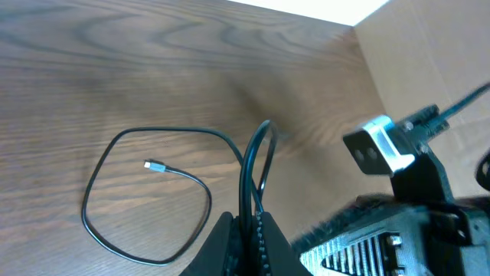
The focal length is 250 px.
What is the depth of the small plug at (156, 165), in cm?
34.1
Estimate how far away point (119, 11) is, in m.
0.378
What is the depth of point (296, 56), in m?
0.610
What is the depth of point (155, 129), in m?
0.361
